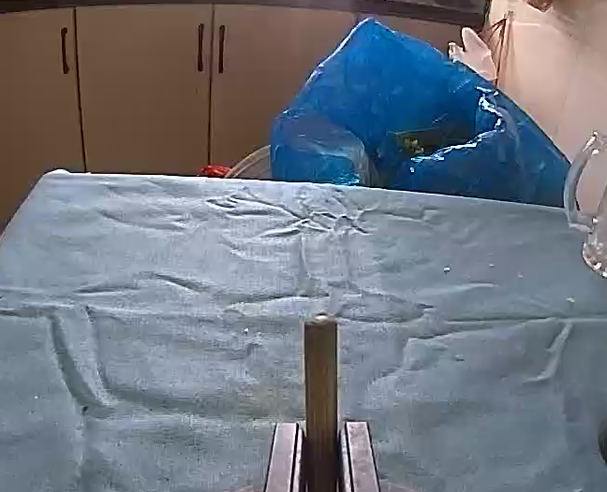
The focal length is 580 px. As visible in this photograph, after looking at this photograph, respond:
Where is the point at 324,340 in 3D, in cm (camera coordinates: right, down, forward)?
(0.4, 1.9, 11.3)

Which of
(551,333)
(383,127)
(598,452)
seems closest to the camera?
(598,452)

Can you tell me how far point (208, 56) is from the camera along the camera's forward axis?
143.1cm

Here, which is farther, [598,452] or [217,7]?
[217,7]

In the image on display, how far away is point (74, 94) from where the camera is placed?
1456 mm

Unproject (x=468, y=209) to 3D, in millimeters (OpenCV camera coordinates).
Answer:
(184, -43, 623)

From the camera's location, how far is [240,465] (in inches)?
12.76

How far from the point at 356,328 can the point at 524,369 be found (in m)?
0.136

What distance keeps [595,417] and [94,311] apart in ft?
1.287

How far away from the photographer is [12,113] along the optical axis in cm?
146.7

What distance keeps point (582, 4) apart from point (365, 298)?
822 mm

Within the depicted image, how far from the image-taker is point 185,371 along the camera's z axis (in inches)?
15.06

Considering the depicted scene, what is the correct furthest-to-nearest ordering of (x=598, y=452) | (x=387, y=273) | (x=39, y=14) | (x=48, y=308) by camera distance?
1. (x=39, y=14)
2. (x=387, y=273)
3. (x=48, y=308)
4. (x=598, y=452)

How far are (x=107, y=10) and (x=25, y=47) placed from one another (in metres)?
0.253

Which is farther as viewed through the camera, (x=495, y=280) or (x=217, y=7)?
(x=217, y=7)

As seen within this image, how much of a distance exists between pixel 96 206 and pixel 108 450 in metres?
0.294

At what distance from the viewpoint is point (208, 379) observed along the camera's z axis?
0.379 metres

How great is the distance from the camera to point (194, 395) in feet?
1.201

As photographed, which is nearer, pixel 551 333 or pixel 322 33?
pixel 551 333

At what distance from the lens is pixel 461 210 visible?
617 millimetres

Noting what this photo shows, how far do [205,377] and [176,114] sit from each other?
125.2 cm

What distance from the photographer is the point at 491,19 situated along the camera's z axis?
4.442 ft

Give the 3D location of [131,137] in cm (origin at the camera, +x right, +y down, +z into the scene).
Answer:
(-47.9, -30.9, 154.3)
